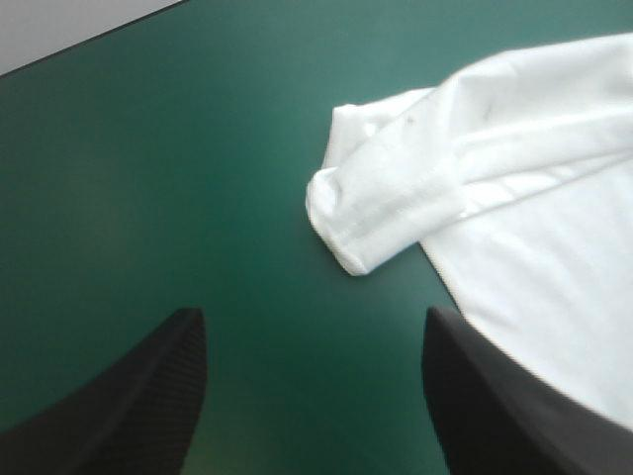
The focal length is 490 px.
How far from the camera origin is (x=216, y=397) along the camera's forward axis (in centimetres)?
25.7

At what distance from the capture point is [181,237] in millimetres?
278

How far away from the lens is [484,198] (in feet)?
0.858

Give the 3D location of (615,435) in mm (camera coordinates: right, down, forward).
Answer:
(41, 31, 67)

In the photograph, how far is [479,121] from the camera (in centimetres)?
26.8

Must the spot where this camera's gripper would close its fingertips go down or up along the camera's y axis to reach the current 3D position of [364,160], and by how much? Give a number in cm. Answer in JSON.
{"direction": "up", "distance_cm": 6.0}

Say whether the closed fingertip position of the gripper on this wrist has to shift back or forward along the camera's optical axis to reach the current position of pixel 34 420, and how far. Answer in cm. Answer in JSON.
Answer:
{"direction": "back", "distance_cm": 4.8}

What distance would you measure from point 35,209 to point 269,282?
14.9cm

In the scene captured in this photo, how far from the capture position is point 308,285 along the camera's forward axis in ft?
0.863

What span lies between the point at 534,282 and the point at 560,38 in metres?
0.137

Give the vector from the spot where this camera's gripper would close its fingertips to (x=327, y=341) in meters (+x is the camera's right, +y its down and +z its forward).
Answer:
(0.006, 0.036, 0.136)

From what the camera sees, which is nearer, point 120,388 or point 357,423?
point 120,388

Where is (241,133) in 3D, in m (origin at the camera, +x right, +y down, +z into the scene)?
(-0.041, -0.047, 0.287)

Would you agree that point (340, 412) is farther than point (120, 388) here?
Yes

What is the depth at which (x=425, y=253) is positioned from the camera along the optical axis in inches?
10.21

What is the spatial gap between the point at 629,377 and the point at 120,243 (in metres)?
0.272

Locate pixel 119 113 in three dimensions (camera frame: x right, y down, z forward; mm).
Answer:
(-118, -61, 300)

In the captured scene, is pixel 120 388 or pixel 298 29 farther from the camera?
pixel 298 29

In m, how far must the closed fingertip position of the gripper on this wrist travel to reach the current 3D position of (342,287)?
0.141

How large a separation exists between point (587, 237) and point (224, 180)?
0.641 ft

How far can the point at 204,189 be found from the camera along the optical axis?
0.282 m

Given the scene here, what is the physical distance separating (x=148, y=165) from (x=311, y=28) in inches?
4.99

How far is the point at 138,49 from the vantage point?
30.8cm

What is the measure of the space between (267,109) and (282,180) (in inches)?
1.77

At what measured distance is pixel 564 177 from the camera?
259 mm
